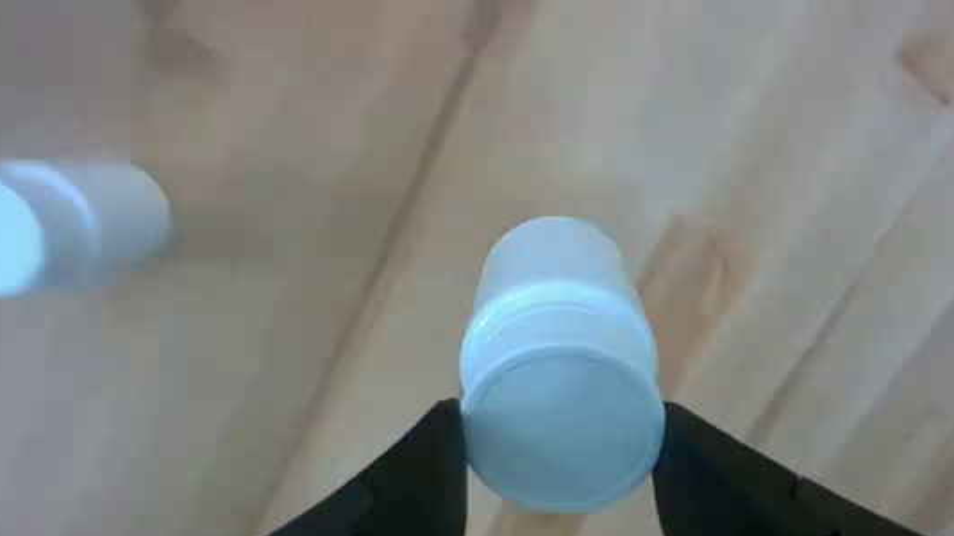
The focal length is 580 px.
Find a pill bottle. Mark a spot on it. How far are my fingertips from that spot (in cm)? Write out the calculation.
Where the fingertips would meet: at (560, 429), depth ~ 11.0 cm
Pill bottle: at (560, 379), depth ~ 9.5 cm
Forward = object depth - fingertip depth = 9.5 - 11.0 = -1.5 cm
Right of the fingertips ~ -0.1 cm
Down from the fingertips ~ -1.1 cm
Distance = sqrt(forward**2 + right**2 + down**2) = sqrt((-1.5)**2 + (-0.1)**2 + (-1.1)**2) = 1.9 cm
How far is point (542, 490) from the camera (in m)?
0.103
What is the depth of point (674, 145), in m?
0.240
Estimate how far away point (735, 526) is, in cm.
7.4
